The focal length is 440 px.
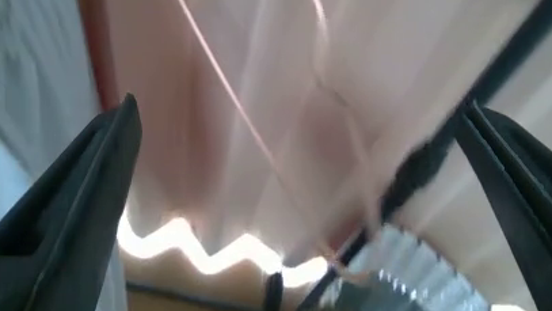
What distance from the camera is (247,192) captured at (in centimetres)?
89.7

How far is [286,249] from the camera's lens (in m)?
1.093

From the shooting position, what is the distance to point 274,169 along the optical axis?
81.3 centimetres

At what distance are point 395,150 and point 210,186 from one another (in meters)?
0.378

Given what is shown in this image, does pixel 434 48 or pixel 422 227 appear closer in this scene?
pixel 434 48

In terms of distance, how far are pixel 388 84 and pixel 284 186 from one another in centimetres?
32.8

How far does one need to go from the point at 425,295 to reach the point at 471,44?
0.473 m

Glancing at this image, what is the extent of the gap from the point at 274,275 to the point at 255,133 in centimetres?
50.2

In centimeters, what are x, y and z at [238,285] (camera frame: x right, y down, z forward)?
(-9.1, 31.7, 108.0)

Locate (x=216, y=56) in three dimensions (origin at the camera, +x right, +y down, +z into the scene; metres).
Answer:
(-0.080, -0.134, 0.590)

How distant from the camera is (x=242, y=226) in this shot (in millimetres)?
1029

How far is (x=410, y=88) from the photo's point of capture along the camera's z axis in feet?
2.012

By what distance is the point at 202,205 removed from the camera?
97.4 centimetres

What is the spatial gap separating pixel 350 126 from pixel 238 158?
21.9cm

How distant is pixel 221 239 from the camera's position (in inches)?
43.47

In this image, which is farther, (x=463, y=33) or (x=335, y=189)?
(x=335, y=189)

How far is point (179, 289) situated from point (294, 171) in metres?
0.453

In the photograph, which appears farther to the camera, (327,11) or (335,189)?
(335,189)

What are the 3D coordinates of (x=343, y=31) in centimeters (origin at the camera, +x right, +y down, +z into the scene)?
(8.5, -15.4, 54.3)

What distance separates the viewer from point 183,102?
68.0 cm

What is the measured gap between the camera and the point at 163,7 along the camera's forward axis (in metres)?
0.529
